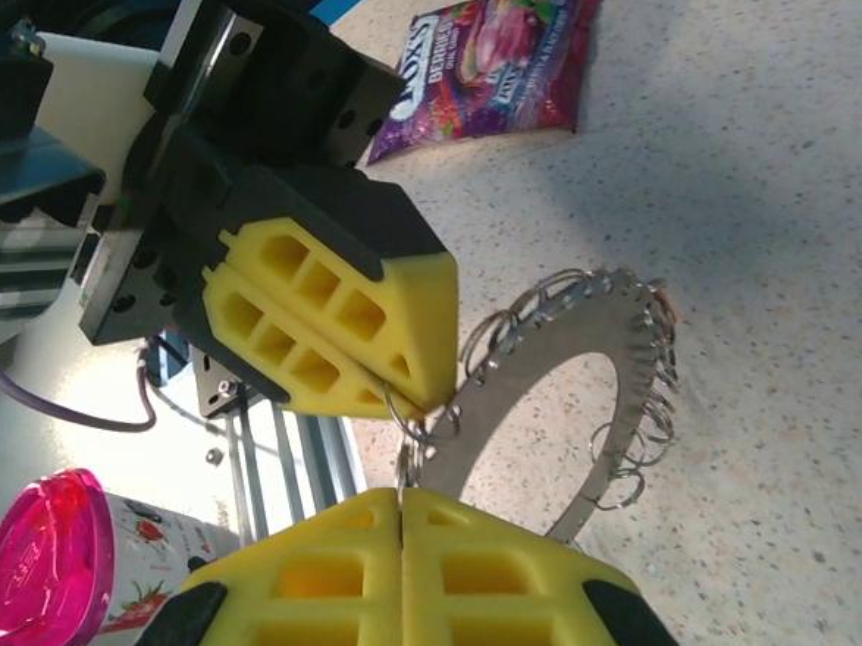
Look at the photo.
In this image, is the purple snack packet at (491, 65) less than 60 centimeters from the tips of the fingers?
Yes.
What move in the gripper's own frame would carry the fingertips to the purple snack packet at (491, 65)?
Right 6.2 centimeters, up 4.7 centimeters, forward 35.1 centimeters.
